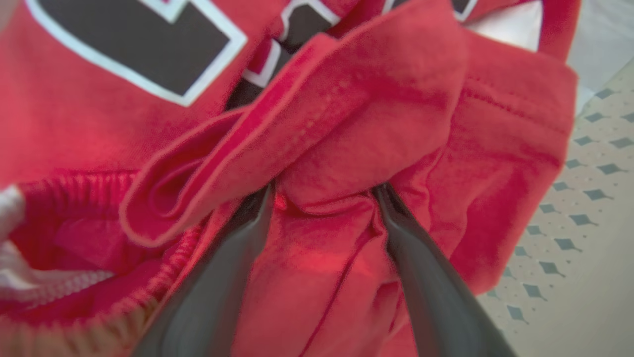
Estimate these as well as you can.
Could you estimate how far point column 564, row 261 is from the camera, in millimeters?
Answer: 98 mm
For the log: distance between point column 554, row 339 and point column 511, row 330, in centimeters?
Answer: 1.6 cm
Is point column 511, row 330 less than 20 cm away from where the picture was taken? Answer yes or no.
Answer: yes
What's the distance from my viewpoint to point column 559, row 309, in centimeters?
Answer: 9.2 cm
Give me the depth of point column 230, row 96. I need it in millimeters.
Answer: 84 mm
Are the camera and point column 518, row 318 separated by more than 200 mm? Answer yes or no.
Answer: no
